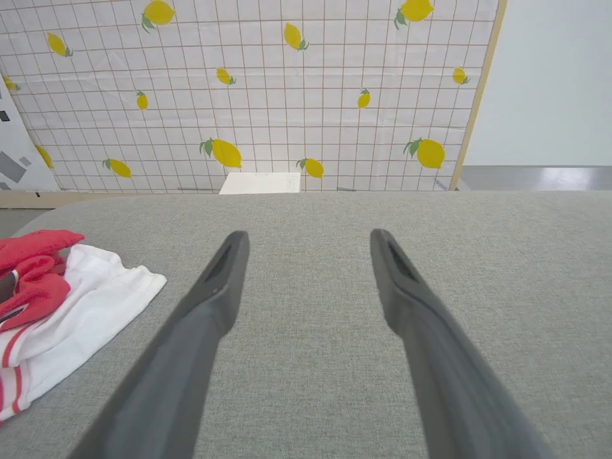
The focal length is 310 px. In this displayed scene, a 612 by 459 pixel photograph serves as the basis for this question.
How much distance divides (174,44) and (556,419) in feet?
2.969

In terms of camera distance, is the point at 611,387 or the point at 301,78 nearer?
the point at 611,387

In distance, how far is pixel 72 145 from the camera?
2.870ft

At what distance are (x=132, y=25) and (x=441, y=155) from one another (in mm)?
864

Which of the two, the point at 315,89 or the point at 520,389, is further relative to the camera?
the point at 315,89

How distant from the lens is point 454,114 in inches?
32.22

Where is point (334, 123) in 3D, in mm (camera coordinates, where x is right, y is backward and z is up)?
(76, -838, 291)

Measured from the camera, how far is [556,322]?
0.799 feet

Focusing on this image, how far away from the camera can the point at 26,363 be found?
0.675 feet

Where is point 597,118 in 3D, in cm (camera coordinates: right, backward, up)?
(96.1, -99.8, 36.5)

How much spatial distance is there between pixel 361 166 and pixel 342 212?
574 mm

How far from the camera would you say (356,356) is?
0.222 meters

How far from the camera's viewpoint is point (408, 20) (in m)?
0.691

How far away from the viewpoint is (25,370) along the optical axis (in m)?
0.204

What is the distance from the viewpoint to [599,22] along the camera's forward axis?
0.827 meters

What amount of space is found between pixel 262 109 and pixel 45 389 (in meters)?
0.751

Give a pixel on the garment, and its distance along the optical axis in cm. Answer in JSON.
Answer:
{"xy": [5, 313], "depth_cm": 20.1}
